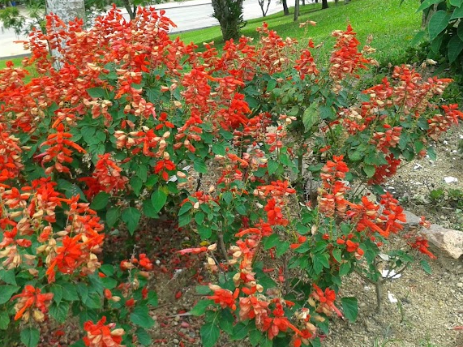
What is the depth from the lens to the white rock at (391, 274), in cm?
323.0
